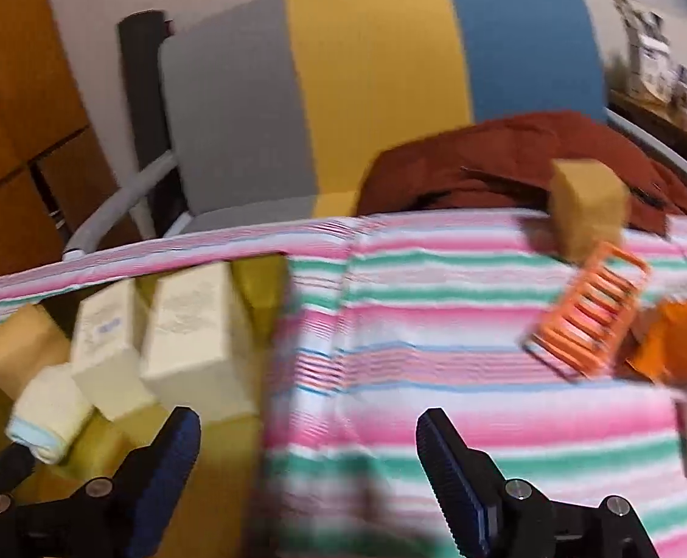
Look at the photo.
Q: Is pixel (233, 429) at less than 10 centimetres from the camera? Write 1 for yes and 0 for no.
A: 0
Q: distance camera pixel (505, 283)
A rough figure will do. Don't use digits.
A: twenty-seven centimetres
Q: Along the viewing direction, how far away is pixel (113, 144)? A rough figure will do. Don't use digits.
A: one hundred seventeen centimetres
